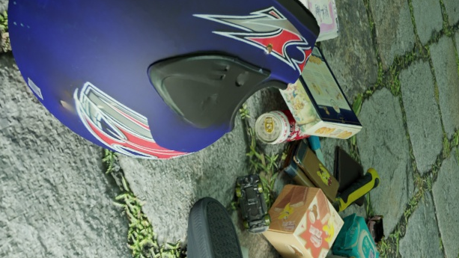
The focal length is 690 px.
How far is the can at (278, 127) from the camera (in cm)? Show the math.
Opposite edges: (255, 121), (309, 136)
Real span ≈ 9.4 cm
Span in pixels = sqrt((309 - 255)^2 + (136 - 121)^2) = 56 px
Depth = focal length * real span / span in pixels = 690 * 9.4 / 56 = 115.8 cm
